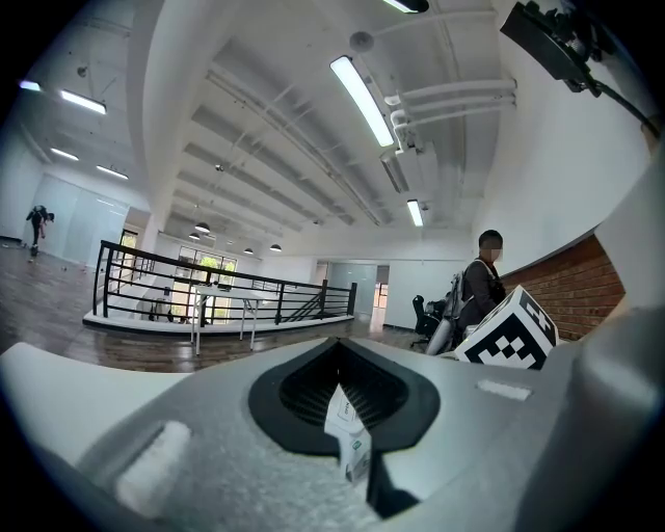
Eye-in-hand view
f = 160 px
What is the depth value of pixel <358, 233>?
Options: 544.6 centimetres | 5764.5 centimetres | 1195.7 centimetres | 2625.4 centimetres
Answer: 544.6 centimetres
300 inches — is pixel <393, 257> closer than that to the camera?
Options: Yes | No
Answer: Yes
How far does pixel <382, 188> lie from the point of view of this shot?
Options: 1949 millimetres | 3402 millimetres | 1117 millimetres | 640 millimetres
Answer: 3402 millimetres
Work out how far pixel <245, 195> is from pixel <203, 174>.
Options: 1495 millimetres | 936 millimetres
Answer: 1495 millimetres
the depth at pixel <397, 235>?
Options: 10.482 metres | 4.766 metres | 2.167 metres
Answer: 4.766 metres
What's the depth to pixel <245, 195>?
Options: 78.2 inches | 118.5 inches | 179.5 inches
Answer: 179.5 inches
